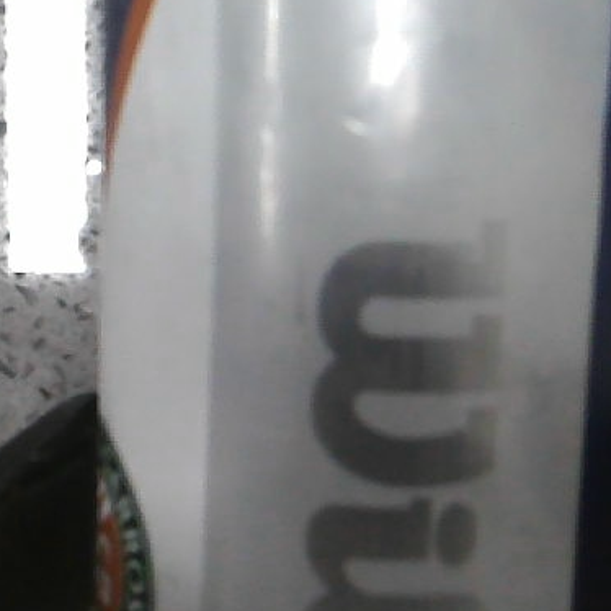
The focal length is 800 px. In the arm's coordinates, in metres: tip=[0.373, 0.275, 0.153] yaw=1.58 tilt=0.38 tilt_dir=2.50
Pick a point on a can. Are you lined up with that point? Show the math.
Can: at (401, 146)
Going straight down, the gripper lands at: (396, 442)
Gap right in the image: about -0.010 m
Gap up in the image: about 0.041 m
Image right, in the arm's axes = (cos(yaw), sin(yaw)) = (cos(1.58), sin(1.58)) = (-0.009, 1.000)
Image up, in the arm's axes = (-sin(yaw), cos(yaw)) = (-1.000, -0.009)
Move = gap right * image right + gap up * image up = -0.010 * (-0.009, 1.000) + 0.041 * (-1.000, -0.009) = (-0.041, -0.010) m
Goal = tip + move = (0.373, 0.275) + (-0.041, -0.010) = (0.332, 0.265) m
Length of the move = sqrt((-0.041)^2 + (-0.010)^2) = 0.042 m
Lined up (within 0.02 m)? 0.042 >= 0.02, so no
